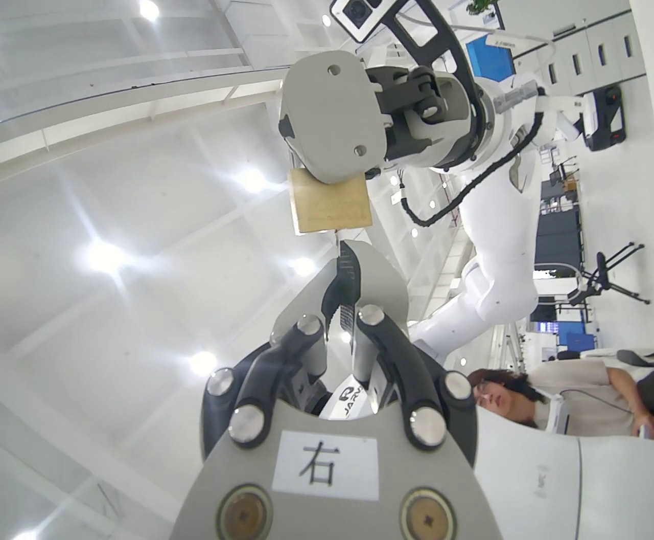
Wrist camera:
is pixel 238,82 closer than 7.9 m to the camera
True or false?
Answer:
True.
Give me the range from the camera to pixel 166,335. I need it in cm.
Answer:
Approximately 370.2 cm.
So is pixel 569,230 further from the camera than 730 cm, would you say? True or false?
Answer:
False.
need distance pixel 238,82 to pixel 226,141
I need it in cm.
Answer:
Approximately 101.0 cm.
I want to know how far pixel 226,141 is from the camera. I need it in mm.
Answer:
Approximately 4253 mm.
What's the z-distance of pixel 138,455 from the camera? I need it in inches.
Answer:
Approximately 130.8 in.
